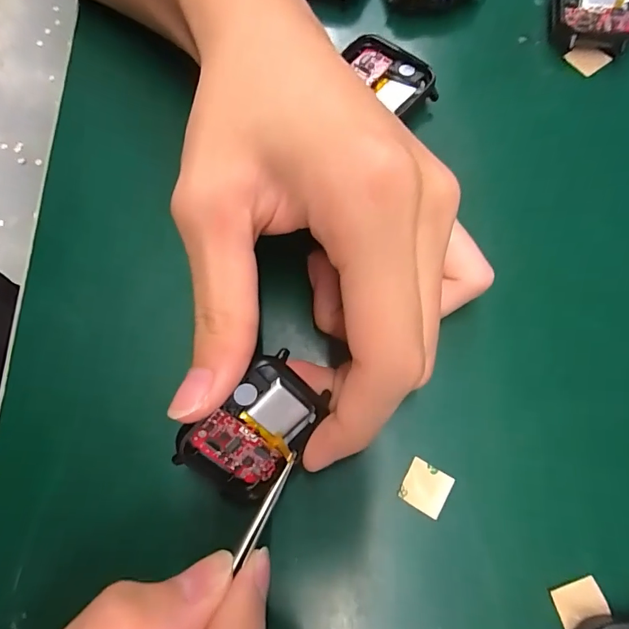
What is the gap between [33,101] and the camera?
1135mm

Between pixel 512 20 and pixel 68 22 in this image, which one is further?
pixel 68 22

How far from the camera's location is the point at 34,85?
44.90 inches

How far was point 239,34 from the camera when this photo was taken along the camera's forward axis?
136mm

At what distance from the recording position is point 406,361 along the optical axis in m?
0.11

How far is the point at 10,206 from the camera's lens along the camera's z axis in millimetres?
1055

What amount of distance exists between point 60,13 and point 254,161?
5.374ft

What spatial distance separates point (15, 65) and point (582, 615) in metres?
1.59

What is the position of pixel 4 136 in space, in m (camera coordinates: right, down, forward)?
(-0.842, -0.479, 1.108)

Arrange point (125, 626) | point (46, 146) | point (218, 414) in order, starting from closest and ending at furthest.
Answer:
point (125, 626)
point (218, 414)
point (46, 146)

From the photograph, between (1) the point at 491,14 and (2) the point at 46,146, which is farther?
(2) the point at 46,146

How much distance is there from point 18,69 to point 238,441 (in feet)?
4.88

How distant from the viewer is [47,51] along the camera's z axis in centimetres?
123.9

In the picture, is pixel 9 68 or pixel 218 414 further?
pixel 9 68

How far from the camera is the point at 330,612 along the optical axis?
0.719 ft

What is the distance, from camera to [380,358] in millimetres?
110

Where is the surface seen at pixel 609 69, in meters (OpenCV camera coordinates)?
(0.133, -0.111, 0.206)

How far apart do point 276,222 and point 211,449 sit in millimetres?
74

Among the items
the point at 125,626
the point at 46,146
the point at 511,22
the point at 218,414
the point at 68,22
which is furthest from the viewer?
the point at 68,22

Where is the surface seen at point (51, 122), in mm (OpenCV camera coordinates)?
(-701, -505, 1094)

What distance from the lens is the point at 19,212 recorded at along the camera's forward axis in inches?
41.79

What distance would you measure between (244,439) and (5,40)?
1692 millimetres
